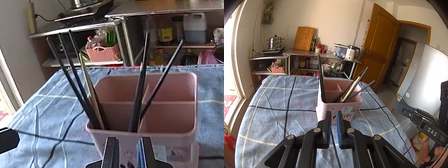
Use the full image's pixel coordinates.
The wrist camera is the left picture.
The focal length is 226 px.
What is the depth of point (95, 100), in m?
0.321
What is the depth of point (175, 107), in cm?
29.2
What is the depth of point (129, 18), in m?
1.385
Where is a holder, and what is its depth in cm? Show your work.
Position in the image: (179, 113)
Edge pixels: (87, 130), (197, 127)
Size in pixels = sqrt((197 - 87)^2 + (130 - 127)^2) = 110 px
Real size ≈ 14.9 cm
Distance from the camera = focal length * real size / size in pixels = 226 * 14.9 / 110 = 30.6 cm
